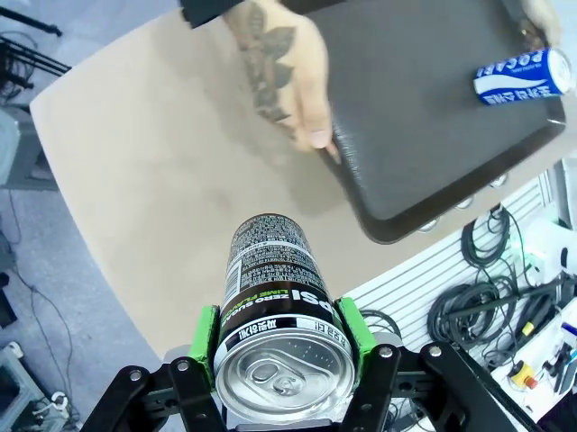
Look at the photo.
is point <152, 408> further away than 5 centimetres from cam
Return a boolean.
true
